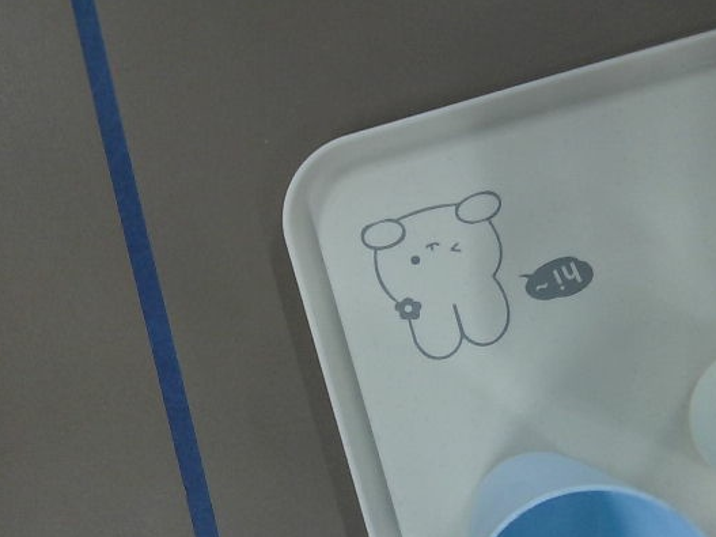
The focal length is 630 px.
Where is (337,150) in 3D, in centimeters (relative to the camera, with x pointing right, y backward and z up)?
(-0.8, -26.1, 4.8)

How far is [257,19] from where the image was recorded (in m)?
0.278

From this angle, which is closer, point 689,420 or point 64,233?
point 689,420

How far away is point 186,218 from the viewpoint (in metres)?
0.276

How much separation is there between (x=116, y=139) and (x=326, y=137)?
0.299 feet

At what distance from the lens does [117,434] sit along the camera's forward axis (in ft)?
0.895

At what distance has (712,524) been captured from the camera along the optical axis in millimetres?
250

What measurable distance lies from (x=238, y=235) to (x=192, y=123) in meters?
0.053

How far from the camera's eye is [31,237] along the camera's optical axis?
11.03 inches

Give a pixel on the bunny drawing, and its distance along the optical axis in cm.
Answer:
(439, 279), 26.4 cm

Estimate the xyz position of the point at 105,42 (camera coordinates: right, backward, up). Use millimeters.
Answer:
(-109, -283, 98)

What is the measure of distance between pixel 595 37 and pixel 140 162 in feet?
0.659

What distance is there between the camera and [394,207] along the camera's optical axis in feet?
0.875

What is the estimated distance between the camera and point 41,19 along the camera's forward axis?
0.285m

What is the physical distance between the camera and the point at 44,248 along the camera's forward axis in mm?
280

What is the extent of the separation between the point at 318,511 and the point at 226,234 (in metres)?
0.124
